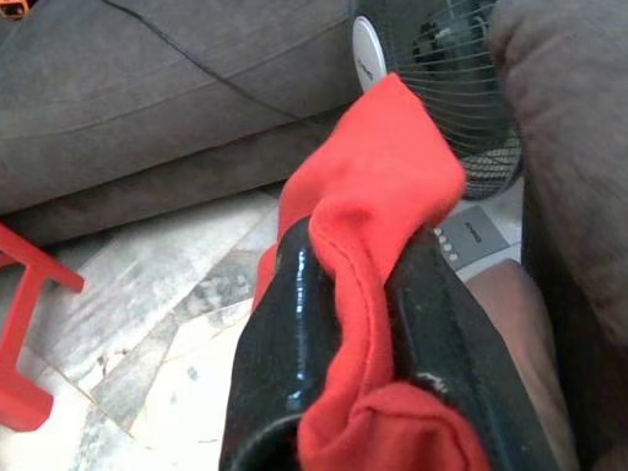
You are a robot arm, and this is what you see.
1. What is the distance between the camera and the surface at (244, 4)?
~66.4 centimeters.
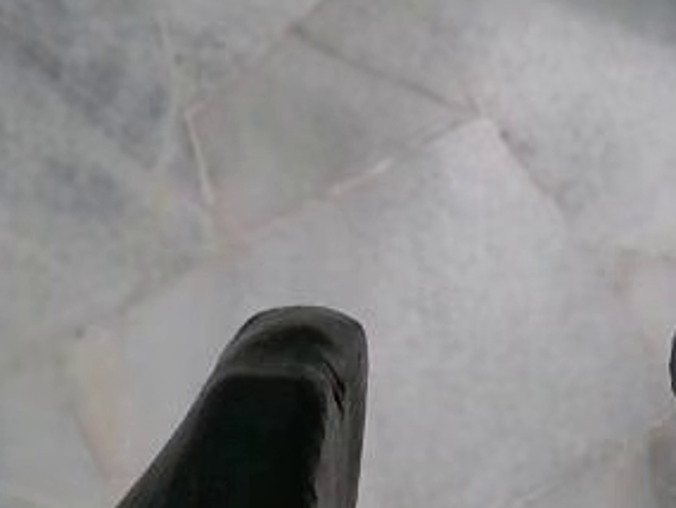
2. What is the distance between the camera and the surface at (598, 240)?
~60.5 centimeters.
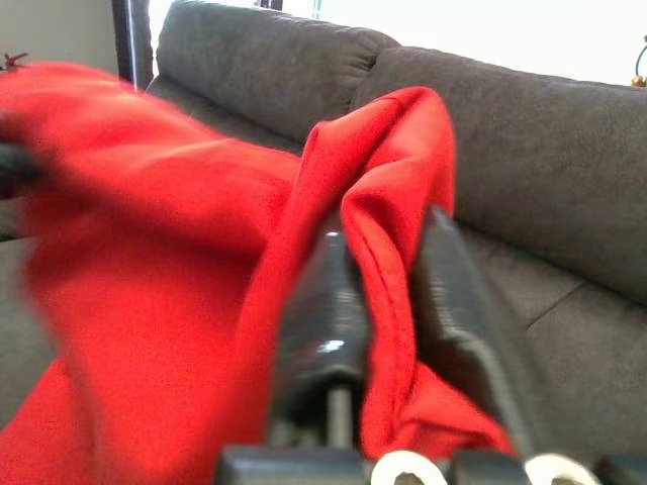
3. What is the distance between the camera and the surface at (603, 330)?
~44.0 centimeters.
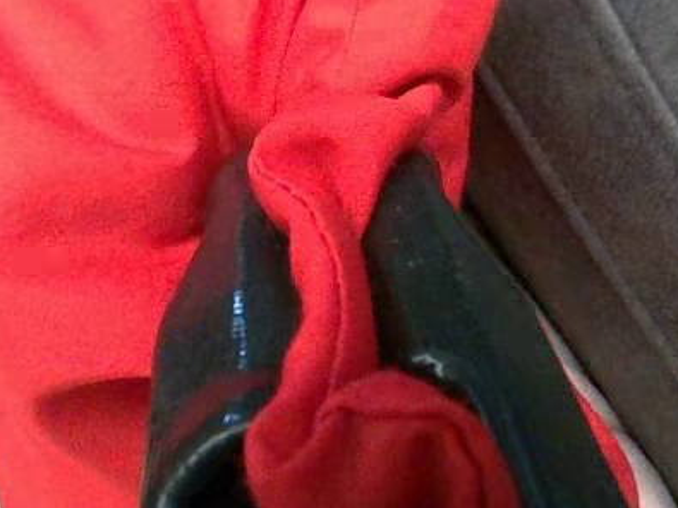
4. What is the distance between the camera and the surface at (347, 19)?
~9.2 centimeters.
